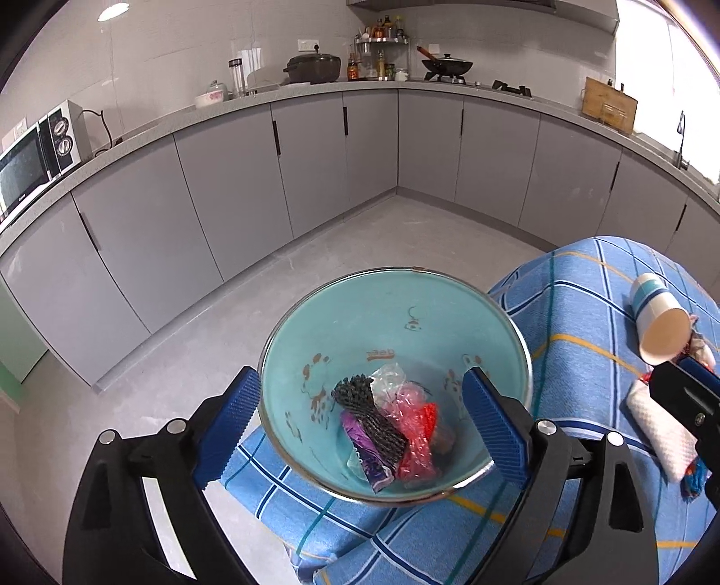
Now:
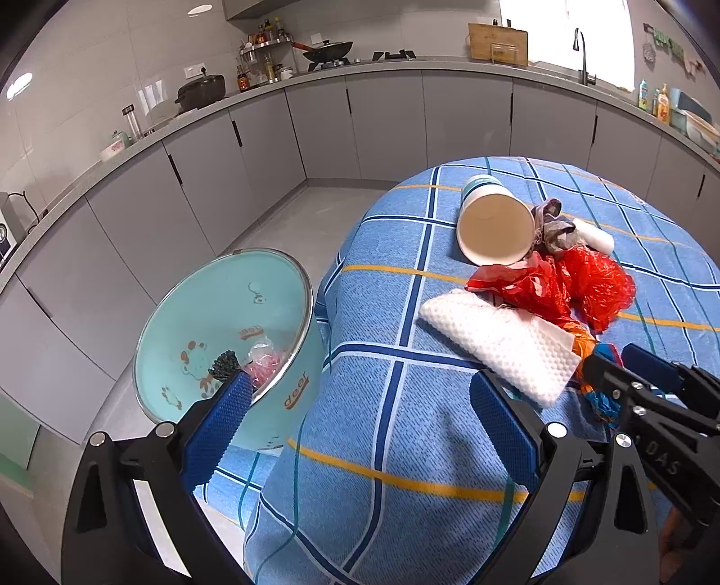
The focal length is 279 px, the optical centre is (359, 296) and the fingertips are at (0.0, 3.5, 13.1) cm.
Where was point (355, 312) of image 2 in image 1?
[580, 390]
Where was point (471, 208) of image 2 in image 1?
[663, 316]
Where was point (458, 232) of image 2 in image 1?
[642, 330]
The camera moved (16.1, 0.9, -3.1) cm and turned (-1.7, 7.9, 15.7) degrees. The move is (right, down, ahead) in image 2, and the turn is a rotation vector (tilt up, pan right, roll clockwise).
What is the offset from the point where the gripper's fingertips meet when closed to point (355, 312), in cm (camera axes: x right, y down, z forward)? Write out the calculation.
In image 1: (580, 390)
Lens distortion: too large to triangulate
Depth by eye: about 20.8 cm
Right of the camera = (x - centre x) * depth / focal length = (355 - 359) * 20.8 / 279 = -0.3 cm
Down from the camera = (y - centre y) * depth / focal length = (312 - 296) * 20.8 / 279 = 1.2 cm
Offset = (right, down, depth) - fingertips = (-0.3, 1.2, 20.8) - (0.0, 3.5, 13.1) = (-0.3, -2.3, 7.7) cm
Would the fingertips close on that exact spot? no
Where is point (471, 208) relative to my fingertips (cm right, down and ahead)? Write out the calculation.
In image 1: (663, 316)
Lens distortion: too large to triangulate
Depth by eye: about 19.9 cm
Right of the camera: about 8.8 cm
Down from the camera: about -7.0 cm
Offset = (right, down, depth) - fingertips = (8.8, -7.0, 19.9) - (0.0, 3.5, 13.1) = (8.8, -10.5, 6.8) cm
Would the fingertips close on that exact spot? no
